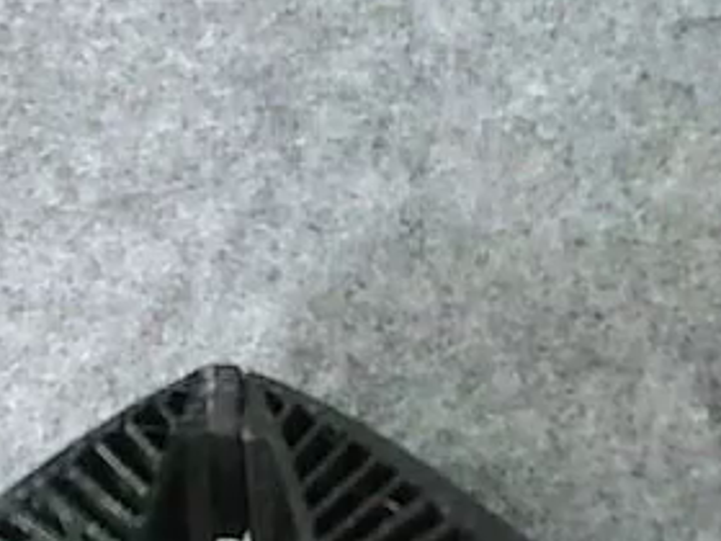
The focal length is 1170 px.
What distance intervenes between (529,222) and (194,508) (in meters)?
0.049

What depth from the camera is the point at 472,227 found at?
0.135m

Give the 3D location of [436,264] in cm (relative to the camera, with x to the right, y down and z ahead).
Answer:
(0.9, -0.1, 13.5)

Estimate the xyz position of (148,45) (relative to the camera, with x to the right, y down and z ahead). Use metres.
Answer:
(-0.026, -0.028, 0.141)

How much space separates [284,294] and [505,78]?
3.6cm

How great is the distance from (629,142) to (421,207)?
0.024 m

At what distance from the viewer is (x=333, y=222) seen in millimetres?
137

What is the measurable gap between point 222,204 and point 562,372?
4.4 cm

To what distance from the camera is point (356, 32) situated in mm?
137

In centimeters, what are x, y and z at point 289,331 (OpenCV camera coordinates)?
(-0.8, 0.7, 13.8)

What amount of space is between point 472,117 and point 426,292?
0.068 ft

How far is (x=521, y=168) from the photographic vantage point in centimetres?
13.4

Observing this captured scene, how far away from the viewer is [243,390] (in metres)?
0.123

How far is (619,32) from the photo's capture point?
132mm

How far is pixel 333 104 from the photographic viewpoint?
137mm

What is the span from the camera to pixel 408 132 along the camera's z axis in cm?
13.6

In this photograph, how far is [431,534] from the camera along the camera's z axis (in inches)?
3.88
